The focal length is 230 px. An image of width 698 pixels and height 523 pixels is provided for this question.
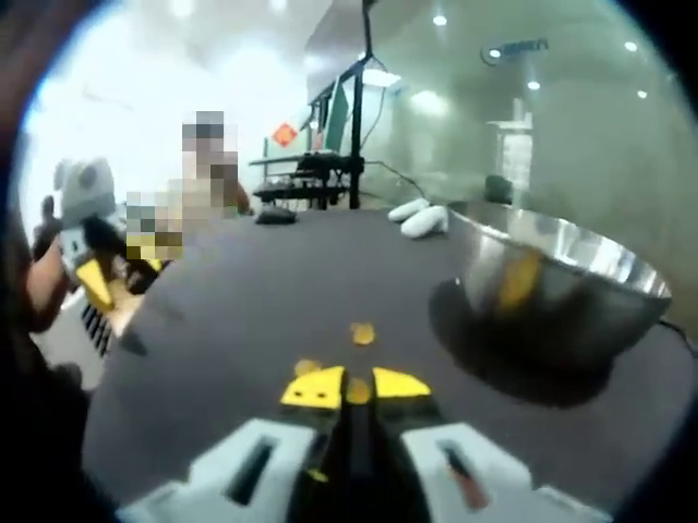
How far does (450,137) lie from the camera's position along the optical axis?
661mm

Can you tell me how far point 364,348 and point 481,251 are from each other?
0.10 m

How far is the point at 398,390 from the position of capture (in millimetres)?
85

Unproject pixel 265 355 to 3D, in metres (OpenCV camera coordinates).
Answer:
(-0.062, 0.062, 0.137)

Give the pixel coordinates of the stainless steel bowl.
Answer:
(556, 293)

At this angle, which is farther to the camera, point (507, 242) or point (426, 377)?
point (426, 377)

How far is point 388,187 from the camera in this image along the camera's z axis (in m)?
1.11

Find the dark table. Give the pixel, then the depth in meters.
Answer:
(240,317), 0.173 meters

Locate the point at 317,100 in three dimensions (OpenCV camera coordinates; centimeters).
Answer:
(-17.9, -72.2, 81.9)

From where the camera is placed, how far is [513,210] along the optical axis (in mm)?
202

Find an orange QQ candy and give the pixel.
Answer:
(357, 391)

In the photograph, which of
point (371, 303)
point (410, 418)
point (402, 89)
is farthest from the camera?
point (402, 89)

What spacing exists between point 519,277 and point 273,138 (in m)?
3.14

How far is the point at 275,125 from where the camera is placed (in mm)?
2431

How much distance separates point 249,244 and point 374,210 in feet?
1.30

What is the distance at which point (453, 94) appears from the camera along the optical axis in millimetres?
575

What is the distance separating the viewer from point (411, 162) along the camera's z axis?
0.91 meters

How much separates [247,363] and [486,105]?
773 mm

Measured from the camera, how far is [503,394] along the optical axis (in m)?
0.10

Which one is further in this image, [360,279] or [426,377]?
[360,279]
